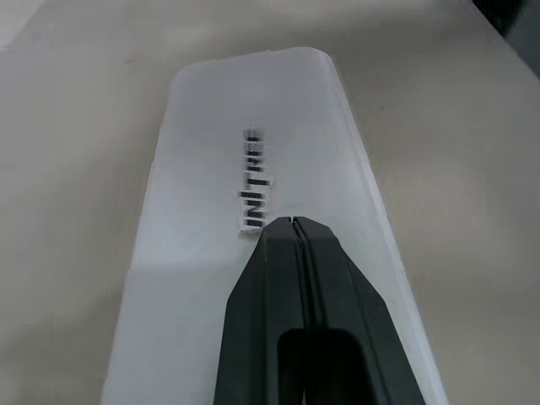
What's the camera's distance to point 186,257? Approximately 10.4 centimetres
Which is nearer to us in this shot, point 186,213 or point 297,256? Point 297,256
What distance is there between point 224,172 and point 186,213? Approximately 1.9 centimetres
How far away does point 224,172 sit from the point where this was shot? Approximately 11.5 centimetres
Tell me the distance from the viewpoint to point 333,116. Approximately 12.8 centimetres
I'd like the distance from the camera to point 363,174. Approximately 11.9 centimetres
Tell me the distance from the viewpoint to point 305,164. Approximately 11.1 centimetres
